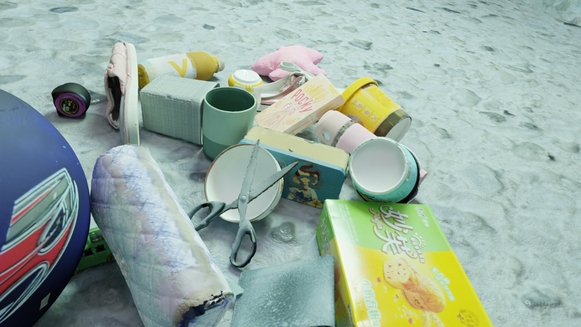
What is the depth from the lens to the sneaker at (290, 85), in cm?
85.7
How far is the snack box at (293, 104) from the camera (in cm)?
77.0
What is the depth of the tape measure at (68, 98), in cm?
72.2
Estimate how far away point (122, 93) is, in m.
0.691
